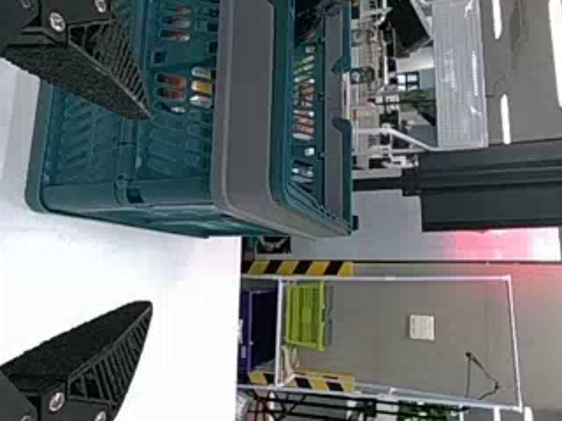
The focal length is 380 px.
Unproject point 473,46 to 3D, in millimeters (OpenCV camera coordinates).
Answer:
(837, -716, 1605)

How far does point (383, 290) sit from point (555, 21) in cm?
357.9

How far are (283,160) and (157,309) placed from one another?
0.338 metres

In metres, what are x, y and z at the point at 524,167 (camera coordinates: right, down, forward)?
(0.867, -0.154, 1.307)

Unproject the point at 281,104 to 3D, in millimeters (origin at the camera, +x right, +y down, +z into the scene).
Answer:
(1, -77, 275)

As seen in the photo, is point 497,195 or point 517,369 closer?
point 497,195

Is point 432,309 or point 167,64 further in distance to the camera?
point 432,309

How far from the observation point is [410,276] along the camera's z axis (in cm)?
209.6

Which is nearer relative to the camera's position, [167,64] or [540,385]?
[167,64]

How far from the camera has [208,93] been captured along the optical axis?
1.034 feet

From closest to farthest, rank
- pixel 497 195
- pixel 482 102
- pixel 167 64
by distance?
pixel 167 64
pixel 497 195
pixel 482 102

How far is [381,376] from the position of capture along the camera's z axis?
203.9 centimetres

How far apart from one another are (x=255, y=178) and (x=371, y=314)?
201.5 cm

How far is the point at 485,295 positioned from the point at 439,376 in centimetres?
48.4

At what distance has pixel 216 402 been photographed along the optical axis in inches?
25.96

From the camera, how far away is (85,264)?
40.6cm

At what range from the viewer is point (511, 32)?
423.5cm

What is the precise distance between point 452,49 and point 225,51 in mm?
1667

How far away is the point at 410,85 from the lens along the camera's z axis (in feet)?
17.100

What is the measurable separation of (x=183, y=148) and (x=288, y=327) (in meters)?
1.761

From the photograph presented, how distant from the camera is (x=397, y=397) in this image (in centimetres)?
187.9

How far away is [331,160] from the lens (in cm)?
56.9

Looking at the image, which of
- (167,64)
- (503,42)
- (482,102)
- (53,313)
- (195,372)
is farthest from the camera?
(503,42)
